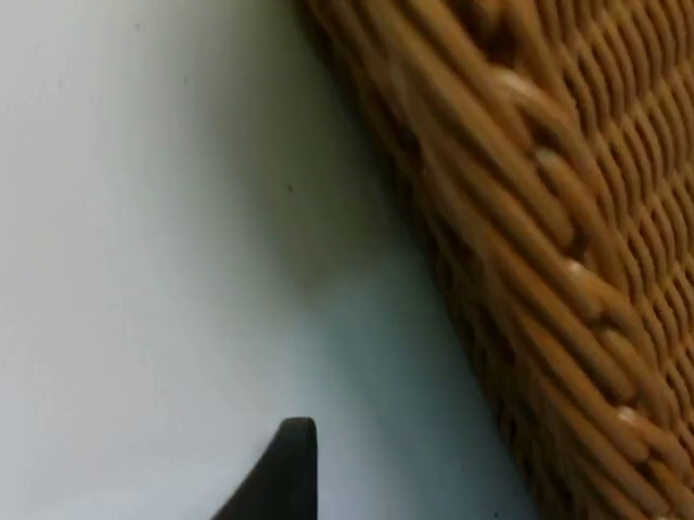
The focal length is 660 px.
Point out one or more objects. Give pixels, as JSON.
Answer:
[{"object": "woven basket wall", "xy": [521, 249]}]

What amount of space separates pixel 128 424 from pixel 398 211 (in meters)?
0.077

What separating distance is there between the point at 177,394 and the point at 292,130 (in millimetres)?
61

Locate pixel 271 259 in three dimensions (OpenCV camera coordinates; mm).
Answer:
(-17, -3, 145)

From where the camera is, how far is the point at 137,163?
127 mm

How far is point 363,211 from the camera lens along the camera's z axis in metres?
0.156

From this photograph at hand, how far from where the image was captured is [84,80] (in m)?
0.119

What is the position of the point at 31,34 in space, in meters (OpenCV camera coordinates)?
(-0.054, -0.040, 0.114)

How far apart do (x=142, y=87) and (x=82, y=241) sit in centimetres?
3.1

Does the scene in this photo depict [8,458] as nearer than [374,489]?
Yes

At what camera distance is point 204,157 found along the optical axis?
13.4cm

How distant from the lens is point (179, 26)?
0.418 ft

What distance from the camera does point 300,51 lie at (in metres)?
0.140

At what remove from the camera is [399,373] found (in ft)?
0.558

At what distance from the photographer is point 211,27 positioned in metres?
0.131

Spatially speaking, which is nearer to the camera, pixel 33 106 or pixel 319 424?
pixel 33 106

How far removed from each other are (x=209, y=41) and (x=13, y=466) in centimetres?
8.8
